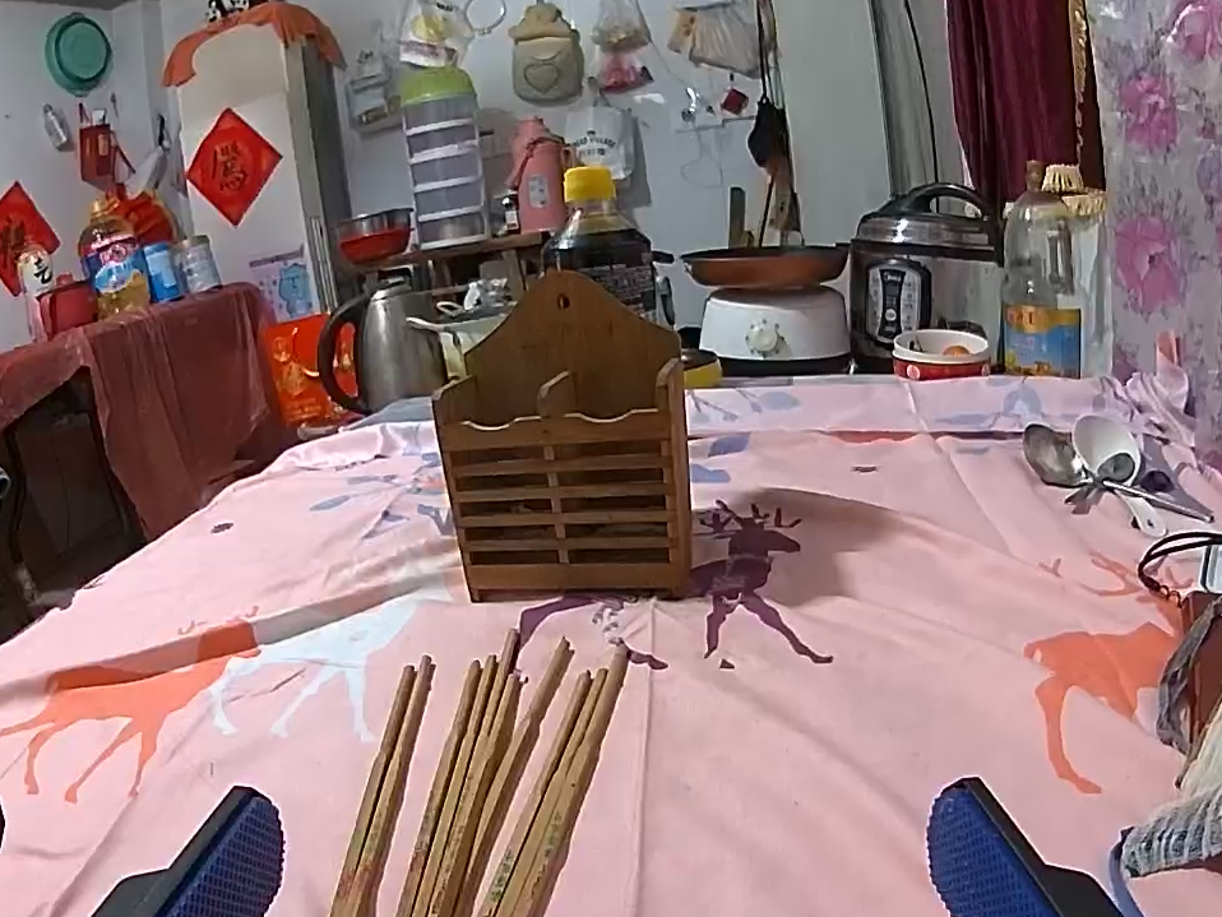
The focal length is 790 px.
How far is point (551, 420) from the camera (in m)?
0.452
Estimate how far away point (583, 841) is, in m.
0.298
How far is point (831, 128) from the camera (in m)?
2.109
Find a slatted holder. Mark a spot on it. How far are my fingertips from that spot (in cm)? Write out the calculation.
Where the fingertips would meet: pixel (612, 783), depth ≈ 12.9 cm
Slatted holder: pixel (559, 432), depth ≈ 45.4 cm
Ahead = object depth - fingertip depth = 45.4 - 12.9 = 32.5 cm
Right of the fingertips ≈ -2.9 cm
Down from the fingertips ≈ -11.5 cm
Distance = √(ahead² + right² + down²) = √(32.5² + (-2.9)² + (-11.5)²) = 34.6 cm
